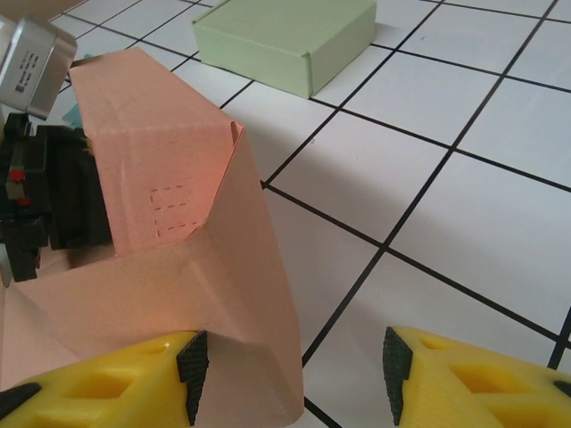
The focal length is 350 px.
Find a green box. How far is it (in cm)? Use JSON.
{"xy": [285, 40], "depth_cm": 30.7}
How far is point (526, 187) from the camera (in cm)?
23.0
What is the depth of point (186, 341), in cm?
8.2
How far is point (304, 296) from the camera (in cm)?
21.1
